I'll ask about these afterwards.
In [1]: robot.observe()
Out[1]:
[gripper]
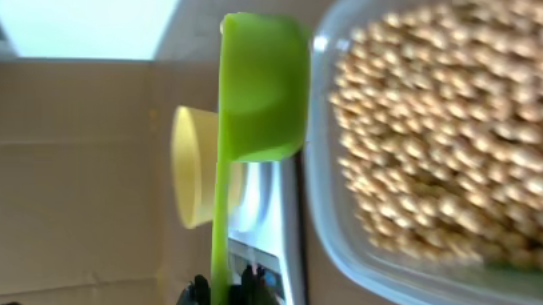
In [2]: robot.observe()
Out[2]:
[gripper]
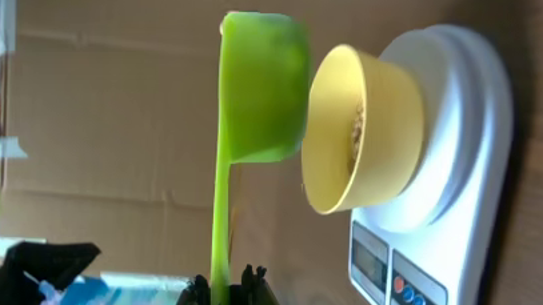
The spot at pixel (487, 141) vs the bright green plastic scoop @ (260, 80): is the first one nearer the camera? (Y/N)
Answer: N
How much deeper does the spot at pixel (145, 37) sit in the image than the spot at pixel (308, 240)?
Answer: Relative to the camera, the spot at pixel (145, 37) is deeper than the spot at pixel (308, 240) by 43.1 centimeters.
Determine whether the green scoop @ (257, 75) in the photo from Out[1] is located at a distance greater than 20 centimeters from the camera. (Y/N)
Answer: N
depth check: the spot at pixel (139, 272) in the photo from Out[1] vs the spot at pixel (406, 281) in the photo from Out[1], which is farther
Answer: Of the spot at pixel (139, 272) in the photo from Out[1] and the spot at pixel (406, 281) in the photo from Out[1], the more distant from the viewpoint is the spot at pixel (139, 272) in the photo from Out[1].
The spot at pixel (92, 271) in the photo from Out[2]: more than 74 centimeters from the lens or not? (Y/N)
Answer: Y
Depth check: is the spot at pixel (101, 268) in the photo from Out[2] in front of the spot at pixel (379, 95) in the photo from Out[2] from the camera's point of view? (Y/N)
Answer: N
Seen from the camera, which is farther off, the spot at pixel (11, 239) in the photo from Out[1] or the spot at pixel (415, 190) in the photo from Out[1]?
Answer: Of the spot at pixel (11, 239) in the photo from Out[1] and the spot at pixel (415, 190) in the photo from Out[1], the one farther from the camera is the spot at pixel (11, 239) in the photo from Out[1].
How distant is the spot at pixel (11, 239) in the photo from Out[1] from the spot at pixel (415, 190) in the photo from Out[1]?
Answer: Measured point to point, the spot at pixel (415, 190) in the photo from Out[1] and the spot at pixel (11, 239) in the photo from Out[1] are 111.6 centimeters apart.
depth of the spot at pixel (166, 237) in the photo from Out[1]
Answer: Relative to the camera, the spot at pixel (166, 237) in the photo from Out[1] sits at a depth of 104.3 centimeters.
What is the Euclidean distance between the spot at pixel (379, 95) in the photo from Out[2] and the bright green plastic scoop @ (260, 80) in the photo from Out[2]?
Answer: Taking depth into account, the spot at pixel (379, 95) in the photo from Out[2] and the bright green plastic scoop @ (260, 80) in the photo from Out[2] are 16.7 centimeters apart.
